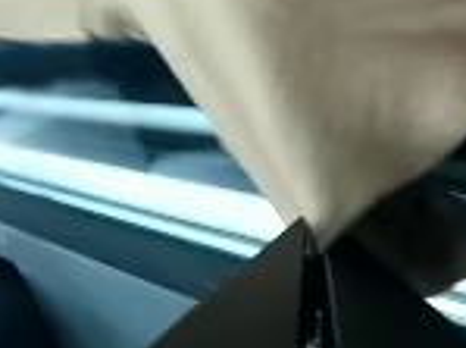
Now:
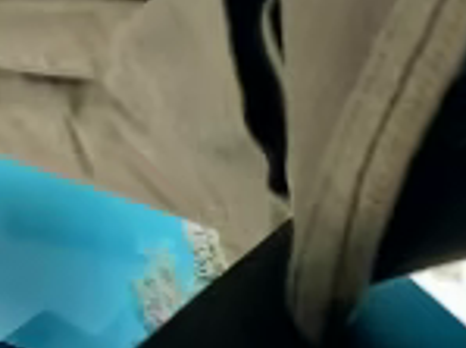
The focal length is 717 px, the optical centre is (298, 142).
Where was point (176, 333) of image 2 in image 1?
on the gripper
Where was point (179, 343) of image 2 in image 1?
on the gripper
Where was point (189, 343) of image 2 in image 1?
on the gripper
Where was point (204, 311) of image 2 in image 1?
on the gripper
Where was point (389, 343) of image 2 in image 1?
on the gripper
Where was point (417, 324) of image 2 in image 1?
on the gripper
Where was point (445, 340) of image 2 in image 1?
on the gripper
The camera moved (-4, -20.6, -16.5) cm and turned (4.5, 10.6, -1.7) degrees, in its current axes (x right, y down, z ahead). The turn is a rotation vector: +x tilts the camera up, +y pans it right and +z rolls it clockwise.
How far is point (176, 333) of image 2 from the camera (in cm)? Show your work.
In image 1: it moves with the camera, so can't triangulate
Depth by eye ≈ 10.9 cm
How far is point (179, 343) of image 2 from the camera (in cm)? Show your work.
In image 1: it moves with the camera, so can't triangulate
Depth by eye ≈ 10.5 cm
